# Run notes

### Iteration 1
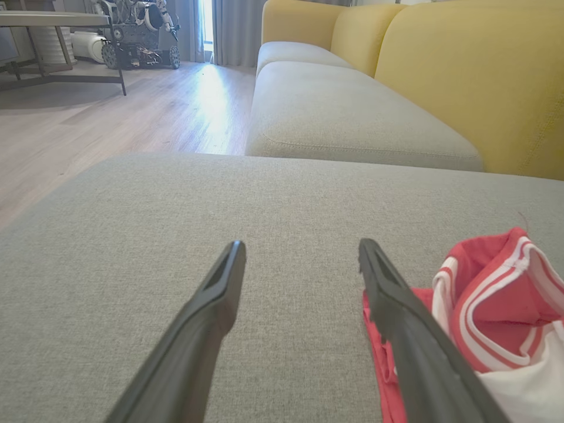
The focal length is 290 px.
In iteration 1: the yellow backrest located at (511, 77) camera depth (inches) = 24.9

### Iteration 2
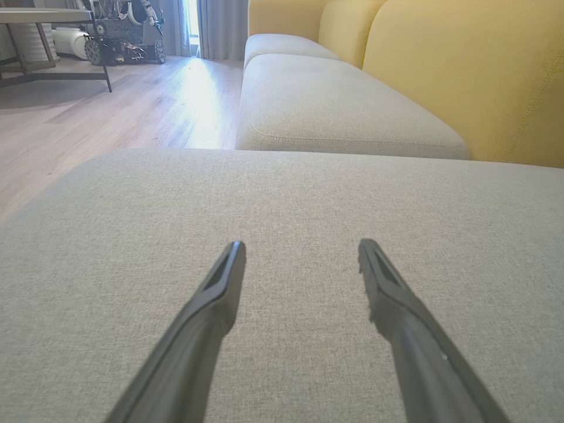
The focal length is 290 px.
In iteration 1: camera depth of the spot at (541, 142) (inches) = 22.8
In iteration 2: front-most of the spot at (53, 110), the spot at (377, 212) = spot at (377, 212)
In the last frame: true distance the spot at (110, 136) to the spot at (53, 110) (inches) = 21.8
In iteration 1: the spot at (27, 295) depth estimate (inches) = 8.4
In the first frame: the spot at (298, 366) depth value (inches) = 6.8
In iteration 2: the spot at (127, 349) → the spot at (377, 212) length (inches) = 9.9
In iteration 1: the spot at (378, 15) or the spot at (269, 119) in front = spot at (269, 119)
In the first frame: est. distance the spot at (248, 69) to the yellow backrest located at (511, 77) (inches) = 123.1
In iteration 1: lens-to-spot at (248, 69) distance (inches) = 131.1
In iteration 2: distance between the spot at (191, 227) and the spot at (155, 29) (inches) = 131.1
